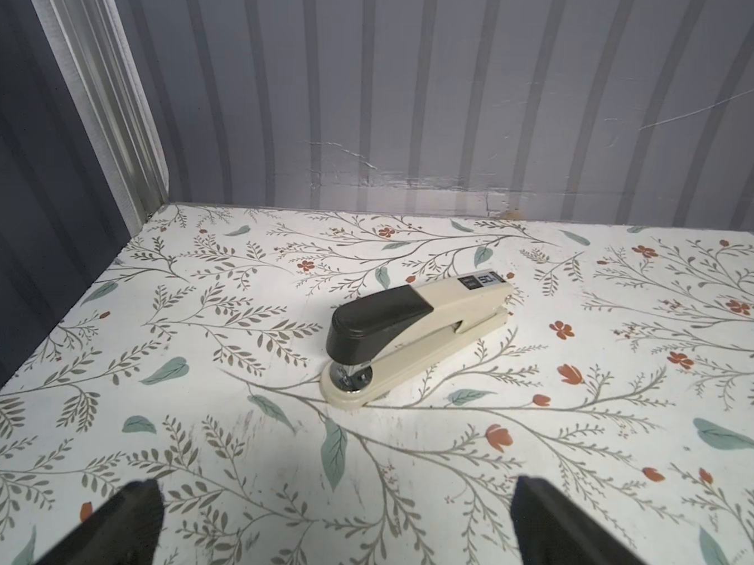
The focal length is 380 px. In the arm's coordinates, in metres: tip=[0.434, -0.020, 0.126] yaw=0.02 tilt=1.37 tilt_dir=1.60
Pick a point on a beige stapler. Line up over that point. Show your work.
Beige stapler: at (400, 329)
Spot straight below the gripper: below the picture
Error right in the picture ≈ 0.038 m
Error up in the picture ≈ 0.117 m
Picture right, in the arm's axes = (cos(yaw), sin(yaw)) = (cos(0.02), sin(0.02)) = (1.000, 0.020)
Picture up, in the arm's axes = (-sin(yaw), cos(yaw)) = (-0.020, 1.000)
Move = error right * picture right + error up * picture up = 0.038 * (1.000, 0.020) + 0.117 * (-0.020, 1.000) = (0.036, 0.118) m
Goal = tip + move = (0.434, -0.020) + (0.036, 0.118) = (0.470, 0.098) m
Length of the move = sqrt(0.036^2 + 0.118^2) = 0.123 m
Lined up to begin with (within 0.02 m)? 0.123 >= 0.02, so no
